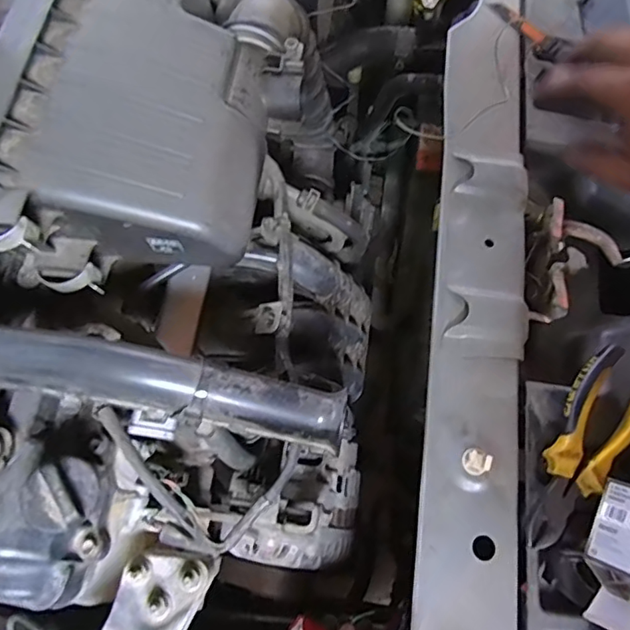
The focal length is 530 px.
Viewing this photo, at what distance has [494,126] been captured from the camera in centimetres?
46.2

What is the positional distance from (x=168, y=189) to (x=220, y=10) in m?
0.220

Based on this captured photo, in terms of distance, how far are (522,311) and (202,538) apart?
301 millimetres

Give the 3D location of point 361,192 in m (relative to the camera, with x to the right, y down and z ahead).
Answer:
(0.054, -0.139, 0.591)

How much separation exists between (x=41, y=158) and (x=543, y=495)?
396mm

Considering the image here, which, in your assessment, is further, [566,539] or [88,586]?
[88,586]

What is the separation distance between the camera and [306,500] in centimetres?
48.5

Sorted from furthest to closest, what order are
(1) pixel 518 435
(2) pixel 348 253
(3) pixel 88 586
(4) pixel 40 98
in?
(2) pixel 348 253, (3) pixel 88 586, (1) pixel 518 435, (4) pixel 40 98

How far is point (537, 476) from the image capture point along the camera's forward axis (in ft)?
1.226

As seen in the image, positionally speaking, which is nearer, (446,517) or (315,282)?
(446,517)

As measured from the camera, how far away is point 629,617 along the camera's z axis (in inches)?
12.97

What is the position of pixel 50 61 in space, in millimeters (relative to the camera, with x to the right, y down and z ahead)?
(-170, -165, 350)

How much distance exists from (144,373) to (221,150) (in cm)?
15.9

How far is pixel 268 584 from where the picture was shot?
0.502 meters

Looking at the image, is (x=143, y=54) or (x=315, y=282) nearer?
(x=143, y=54)

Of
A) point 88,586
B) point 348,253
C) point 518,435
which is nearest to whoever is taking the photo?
point 518,435

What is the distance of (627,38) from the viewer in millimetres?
317

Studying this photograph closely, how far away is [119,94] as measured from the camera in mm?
350

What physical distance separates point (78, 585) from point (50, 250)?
9.85 inches

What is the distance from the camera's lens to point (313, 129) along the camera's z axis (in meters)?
0.572

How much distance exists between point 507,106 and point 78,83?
0.355 meters

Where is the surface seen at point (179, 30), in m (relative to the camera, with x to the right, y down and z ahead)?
(-0.096, -0.203, 0.377)

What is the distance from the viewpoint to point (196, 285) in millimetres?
456
